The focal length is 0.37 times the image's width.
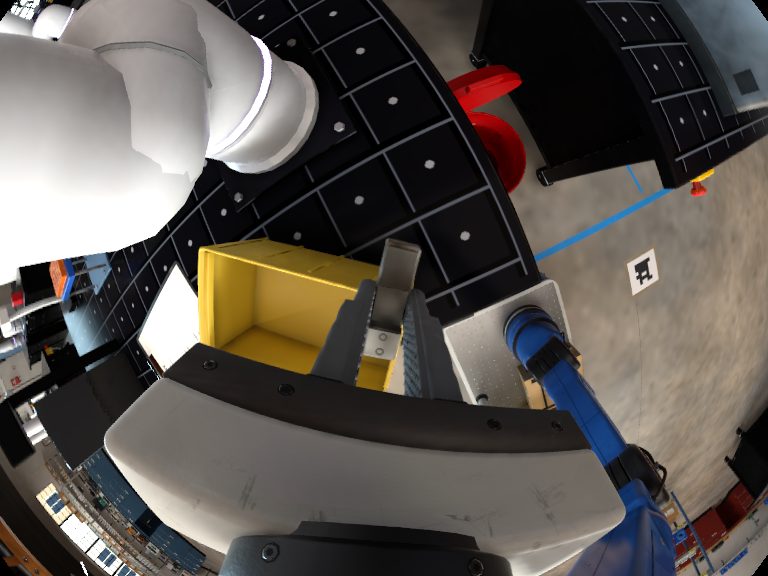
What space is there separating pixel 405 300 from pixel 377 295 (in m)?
0.019

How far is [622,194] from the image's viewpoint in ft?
3.491

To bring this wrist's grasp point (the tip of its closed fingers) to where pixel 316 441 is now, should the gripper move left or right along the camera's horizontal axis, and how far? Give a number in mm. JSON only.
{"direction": "left", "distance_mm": 19}

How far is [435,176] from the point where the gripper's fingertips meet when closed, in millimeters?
192

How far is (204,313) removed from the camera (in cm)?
29.1

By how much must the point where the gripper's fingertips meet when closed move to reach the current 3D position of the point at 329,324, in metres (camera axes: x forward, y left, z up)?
(0.182, 0.081, -0.043)

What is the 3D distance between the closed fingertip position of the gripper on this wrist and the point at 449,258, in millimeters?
163

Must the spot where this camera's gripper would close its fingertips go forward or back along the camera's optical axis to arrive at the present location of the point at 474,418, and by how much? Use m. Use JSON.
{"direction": "back", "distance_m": 0.137}

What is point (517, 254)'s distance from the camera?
32.7 cm

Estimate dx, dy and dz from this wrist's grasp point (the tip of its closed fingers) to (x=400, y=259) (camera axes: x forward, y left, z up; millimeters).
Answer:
(-27, -6, 27)

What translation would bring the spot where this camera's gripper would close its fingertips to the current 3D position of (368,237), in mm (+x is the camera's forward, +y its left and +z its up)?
(146, 24, 73)

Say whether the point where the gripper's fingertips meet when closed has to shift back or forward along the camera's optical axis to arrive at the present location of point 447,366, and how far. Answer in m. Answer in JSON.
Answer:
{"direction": "back", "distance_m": 0.093}

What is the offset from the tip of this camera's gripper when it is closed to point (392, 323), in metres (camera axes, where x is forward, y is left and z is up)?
(-0.009, -0.002, -0.017)

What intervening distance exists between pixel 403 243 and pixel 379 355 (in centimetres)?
7.9

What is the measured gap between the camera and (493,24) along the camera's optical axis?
26.37 inches

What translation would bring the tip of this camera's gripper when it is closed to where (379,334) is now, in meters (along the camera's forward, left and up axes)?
(-0.019, 0.007, -0.023)

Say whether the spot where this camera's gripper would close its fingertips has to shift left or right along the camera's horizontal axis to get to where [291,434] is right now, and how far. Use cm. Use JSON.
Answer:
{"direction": "left", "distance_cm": 2.5}

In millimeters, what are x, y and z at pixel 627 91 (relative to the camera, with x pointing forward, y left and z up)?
(246, -387, 312)

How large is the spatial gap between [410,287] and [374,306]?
0.028 m

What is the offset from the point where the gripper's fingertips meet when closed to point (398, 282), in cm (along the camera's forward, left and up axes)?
(-2.2, -0.5, 1.2)
